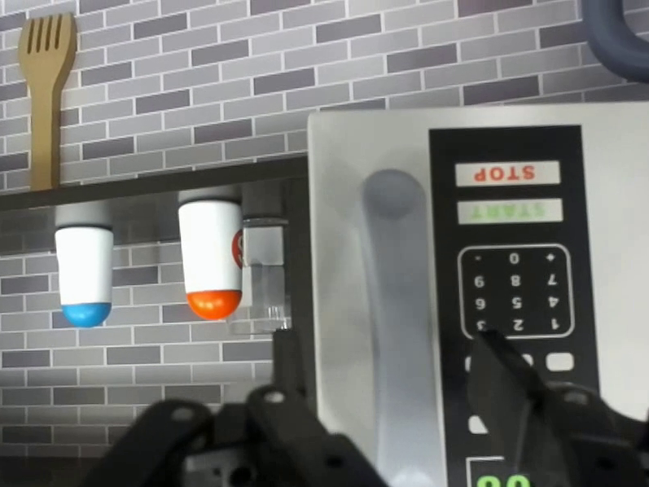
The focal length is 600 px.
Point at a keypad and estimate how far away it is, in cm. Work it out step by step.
Position in the image: (515, 291)
Edge pixels: (461, 294), (570, 290)
Size in pixels = sqrt((570 - 461)^2 + (294 - 290)^2) = 109 px
True size ≈ 3.4 cm
Depth = focal length * true size / size in pixels = 600 * 3.4 / 109 = 18.7 cm
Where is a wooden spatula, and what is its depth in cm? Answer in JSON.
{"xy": [49, 32], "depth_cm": 43.5}
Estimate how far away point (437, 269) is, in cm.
18.3
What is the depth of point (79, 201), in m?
0.30
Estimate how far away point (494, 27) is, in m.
0.36
